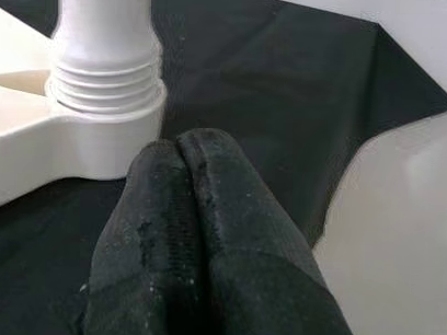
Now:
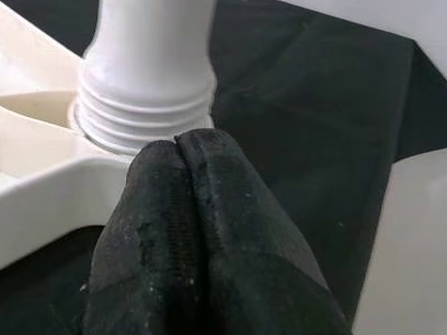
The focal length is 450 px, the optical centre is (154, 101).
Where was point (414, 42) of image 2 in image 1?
[379, 25]
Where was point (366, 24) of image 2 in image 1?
[334, 10]
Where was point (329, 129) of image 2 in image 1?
[287, 100]
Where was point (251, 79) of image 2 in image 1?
[220, 62]
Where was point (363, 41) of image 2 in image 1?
[329, 25]
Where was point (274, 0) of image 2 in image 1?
out of view
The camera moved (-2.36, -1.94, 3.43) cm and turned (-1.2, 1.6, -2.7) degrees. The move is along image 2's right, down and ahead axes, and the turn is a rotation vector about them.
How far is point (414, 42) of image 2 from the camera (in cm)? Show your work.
Same point in image 1: (379, 25)
Lens distortion: small
Without the rotation = (379, 25) rotated by (1.2, -1.6, 2.7) degrees = (368, 27)
Parallax in x = 368 - 414 = -46 px
Pixels from centre = 368 - 154 = 214 px
Depth = (focal length · move right - pixels from centre · move ahead) / parallax = (450 · (-2.36) - 214 · 3.43) / (-46) = (-1062 - 734.02) / (-46) = -1796.02 / (-46) = 39.0 cm
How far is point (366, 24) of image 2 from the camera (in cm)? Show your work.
Same point in image 1: (334, 10)
Lens distortion: small
Without the rotation = (334, 10) rotated by (1.2, -1.6, 2.7) degrees = (325, 9)
Parallax in x = 325 - 366 = -41 px
Pixels from centre = 325 - 154 = 171 px
Depth = (focal length · move right - pixels from centre · move ahead) / parallax = (450 · (-2.36) - 171 · 3.43) / (-41) = (-1062 - 586.53) / (-41) = -1648.53 / (-41) = 40.2 cm
